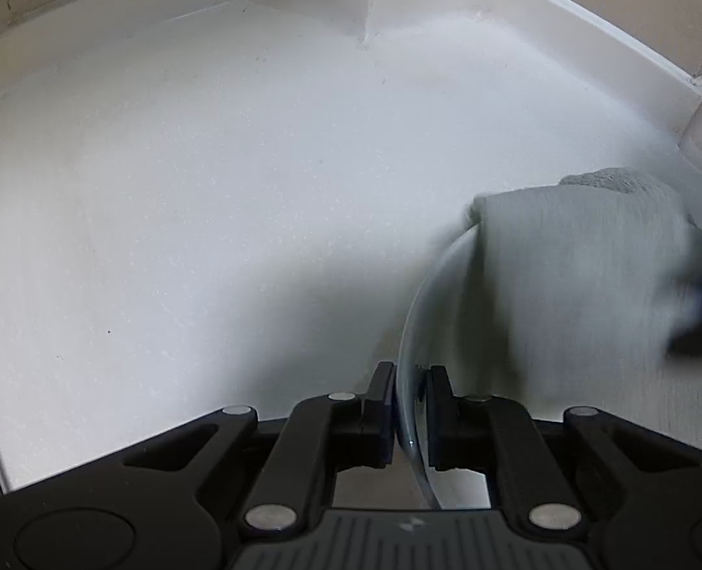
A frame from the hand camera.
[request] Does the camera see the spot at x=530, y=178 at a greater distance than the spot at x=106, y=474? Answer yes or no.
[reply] Yes.
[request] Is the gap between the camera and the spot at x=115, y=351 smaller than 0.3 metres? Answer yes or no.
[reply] Yes.
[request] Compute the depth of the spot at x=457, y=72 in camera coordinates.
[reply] 0.350 metres.
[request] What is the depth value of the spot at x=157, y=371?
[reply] 0.200 metres.
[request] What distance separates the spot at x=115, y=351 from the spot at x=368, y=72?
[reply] 0.266 metres.
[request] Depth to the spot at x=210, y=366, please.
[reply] 0.203 metres.
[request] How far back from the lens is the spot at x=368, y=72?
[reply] 0.342 metres.
